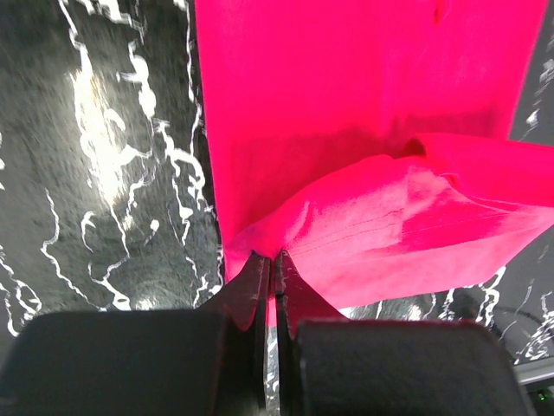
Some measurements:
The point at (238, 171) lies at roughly 20.1 cm from the camera.
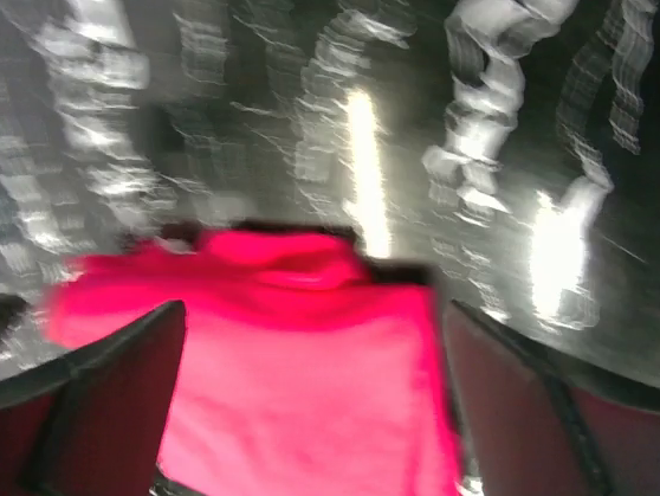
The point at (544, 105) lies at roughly 17.5 cm from the camera.
